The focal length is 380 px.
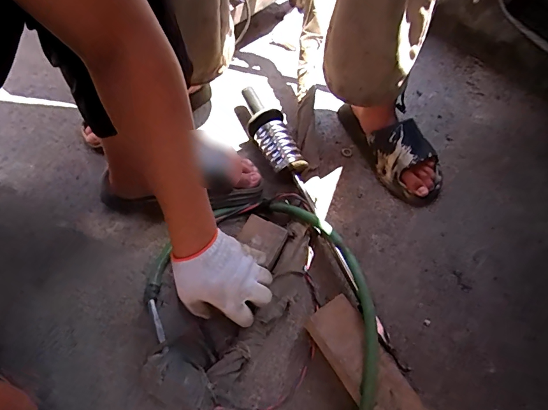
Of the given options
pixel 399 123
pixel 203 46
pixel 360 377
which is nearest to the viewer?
pixel 360 377

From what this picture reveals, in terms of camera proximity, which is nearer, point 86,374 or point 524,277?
point 86,374

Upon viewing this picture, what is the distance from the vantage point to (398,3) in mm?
468

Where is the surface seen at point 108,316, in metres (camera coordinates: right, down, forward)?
(-0.244, 0.165, 0.553)

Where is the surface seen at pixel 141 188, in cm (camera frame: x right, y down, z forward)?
(-21.8, -2.7, 62.0)

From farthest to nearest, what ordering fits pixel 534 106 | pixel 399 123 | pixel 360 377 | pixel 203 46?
pixel 534 106, pixel 399 123, pixel 203 46, pixel 360 377

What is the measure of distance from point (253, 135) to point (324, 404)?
466 mm

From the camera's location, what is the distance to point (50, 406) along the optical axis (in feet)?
1.529

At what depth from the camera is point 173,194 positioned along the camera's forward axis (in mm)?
419

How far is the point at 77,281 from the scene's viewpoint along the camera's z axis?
57.3 cm

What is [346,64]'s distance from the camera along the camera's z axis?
22.97 inches

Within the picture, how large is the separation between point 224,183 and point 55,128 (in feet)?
1.228

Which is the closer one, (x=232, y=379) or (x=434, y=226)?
(x=232, y=379)

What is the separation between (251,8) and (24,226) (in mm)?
625

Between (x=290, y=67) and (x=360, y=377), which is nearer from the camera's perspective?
(x=360, y=377)

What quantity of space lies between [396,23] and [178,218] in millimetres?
379

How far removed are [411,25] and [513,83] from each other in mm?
484

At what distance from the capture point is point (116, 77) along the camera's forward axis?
0.356 metres

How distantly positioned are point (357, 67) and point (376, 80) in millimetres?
37

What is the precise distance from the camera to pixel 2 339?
507 mm

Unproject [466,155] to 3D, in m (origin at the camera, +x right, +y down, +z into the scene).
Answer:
(0.396, -0.103, 0.772)

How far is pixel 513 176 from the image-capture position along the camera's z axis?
73.8 cm

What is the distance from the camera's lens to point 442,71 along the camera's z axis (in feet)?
2.920
